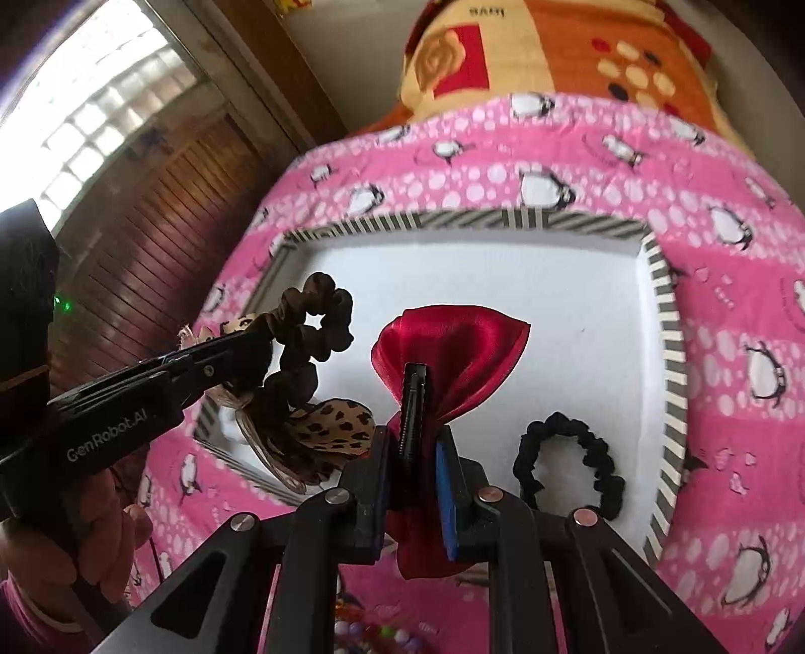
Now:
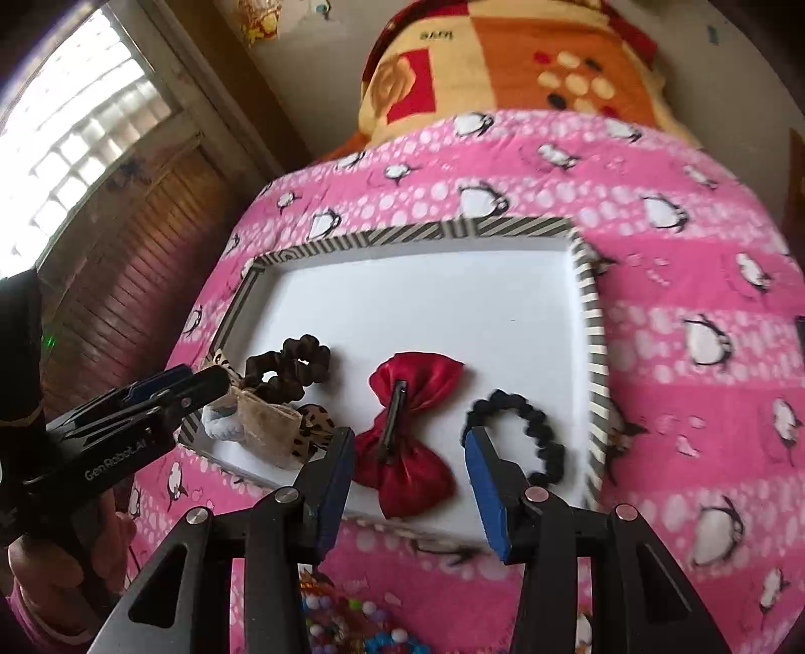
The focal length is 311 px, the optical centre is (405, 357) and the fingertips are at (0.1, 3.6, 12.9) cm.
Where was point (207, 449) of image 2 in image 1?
[224, 447]
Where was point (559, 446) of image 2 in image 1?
[619, 479]
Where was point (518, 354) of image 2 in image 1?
[586, 373]
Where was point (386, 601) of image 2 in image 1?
[421, 629]
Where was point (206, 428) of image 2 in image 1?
[224, 428]
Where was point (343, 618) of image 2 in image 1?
[372, 644]
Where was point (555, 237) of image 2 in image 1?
[629, 240]
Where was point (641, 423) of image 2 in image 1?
[701, 457]
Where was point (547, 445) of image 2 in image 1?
[604, 476]
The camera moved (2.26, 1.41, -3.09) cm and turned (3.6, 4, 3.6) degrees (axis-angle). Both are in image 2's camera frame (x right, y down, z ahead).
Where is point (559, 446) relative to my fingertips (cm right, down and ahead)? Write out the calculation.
Same point in image 1: (619, 479)
Lens distortion: too large to triangulate
Depth: about 15.6 cm
Right of the camera: about 8.8 cm
Down from the camera: about 5.1 cm
Offset = (right, down, depth) - fingertips = (8.8, 5.1, 15.6) - (0.1, 3.6, 12.9) = (8.7, 1.5, 2.7) cm
Between the fingers? no
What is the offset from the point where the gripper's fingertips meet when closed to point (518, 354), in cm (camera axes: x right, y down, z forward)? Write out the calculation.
Same point in image 1: (586, 373)
Lens distortion: too large to triangulate
Depth: about 20.4 cm
Right of the camera: about 7.8 cm
Down from the camera: about -0.1 cm
Offset = (right, down, depth) - fingertips = (7.8, -0.1, 20.4) - (0.1, 3.6, 12.9) = (7.7, -3.7, 7.5) cm
Between the fingers? no
